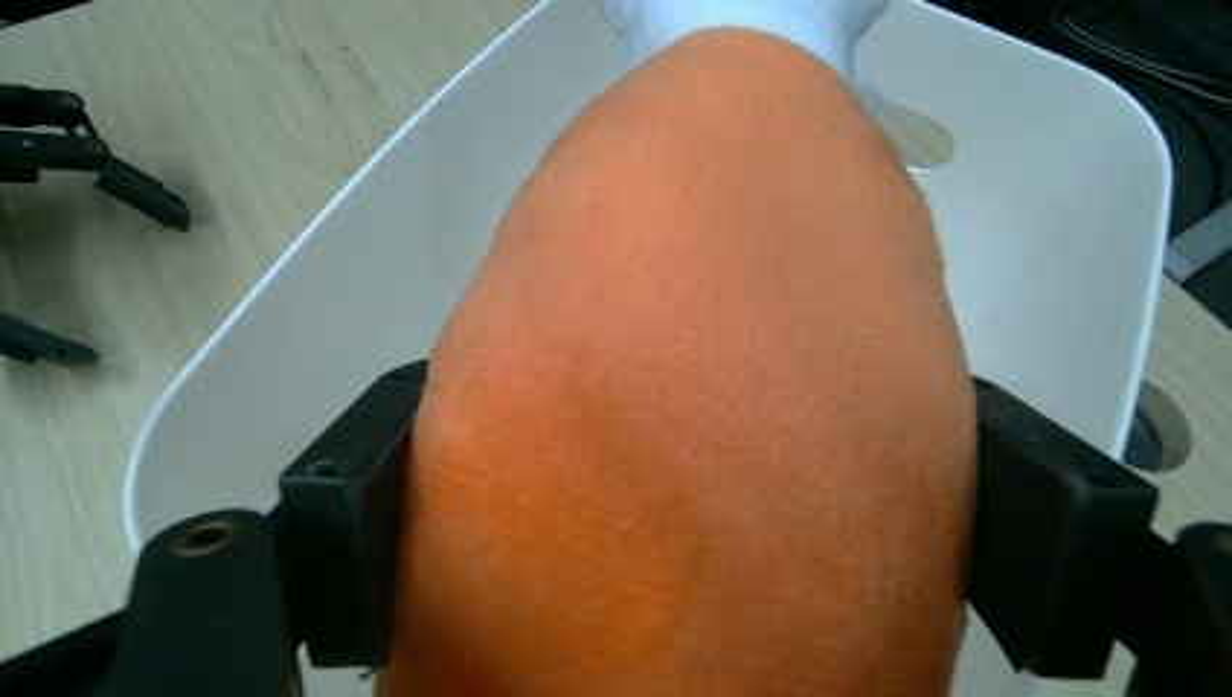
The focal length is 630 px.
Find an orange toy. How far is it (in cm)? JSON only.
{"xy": [690, 483], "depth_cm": 5.9}
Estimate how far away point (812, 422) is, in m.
0.061
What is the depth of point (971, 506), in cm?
7.3
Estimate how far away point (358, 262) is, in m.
0.183
